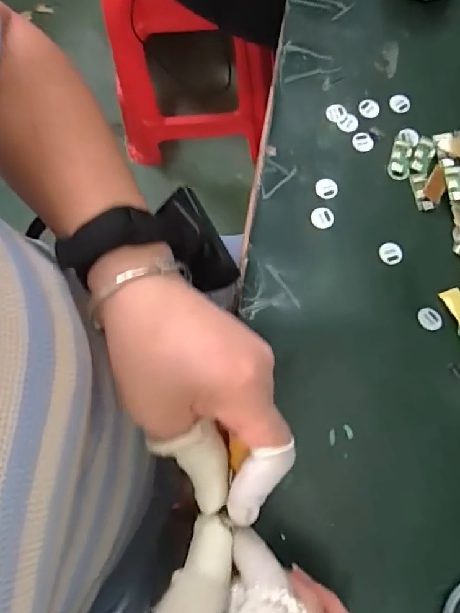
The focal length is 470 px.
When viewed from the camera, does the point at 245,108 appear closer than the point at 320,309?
No

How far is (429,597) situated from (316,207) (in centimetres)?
26.7

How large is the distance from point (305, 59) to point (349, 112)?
6.3cm

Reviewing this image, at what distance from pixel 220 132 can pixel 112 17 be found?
325 millimetres

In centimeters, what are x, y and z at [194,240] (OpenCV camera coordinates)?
(-2.0, -4.0, 28.1)

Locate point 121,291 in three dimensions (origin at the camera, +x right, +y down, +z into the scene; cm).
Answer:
(-5.4, -0.9, 24.4)

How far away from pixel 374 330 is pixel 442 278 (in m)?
0.066

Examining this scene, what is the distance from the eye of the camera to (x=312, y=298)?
0.347 metres

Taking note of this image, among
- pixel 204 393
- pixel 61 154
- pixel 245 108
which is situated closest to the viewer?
pixel 204 393

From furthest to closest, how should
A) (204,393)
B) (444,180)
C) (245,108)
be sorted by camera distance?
(245,108)
(444,180)
(204,393)

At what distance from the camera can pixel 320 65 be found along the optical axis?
0.384 m

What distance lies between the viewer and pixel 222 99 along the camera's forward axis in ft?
3.834

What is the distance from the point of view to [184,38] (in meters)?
1.035

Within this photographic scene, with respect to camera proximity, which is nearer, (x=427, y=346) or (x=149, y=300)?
(x=149, y=300)

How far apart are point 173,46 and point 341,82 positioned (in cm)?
83.0

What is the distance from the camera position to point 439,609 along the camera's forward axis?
30.3 cm

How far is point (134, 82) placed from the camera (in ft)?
3.096

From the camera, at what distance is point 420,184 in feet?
1.170

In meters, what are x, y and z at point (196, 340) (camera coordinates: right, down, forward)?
(-0.015, 0.015, 0.229)

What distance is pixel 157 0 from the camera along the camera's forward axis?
746 mm

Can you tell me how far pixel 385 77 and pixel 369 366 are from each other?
0.247m

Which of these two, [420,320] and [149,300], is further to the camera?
[420,320]

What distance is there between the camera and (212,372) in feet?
0.730
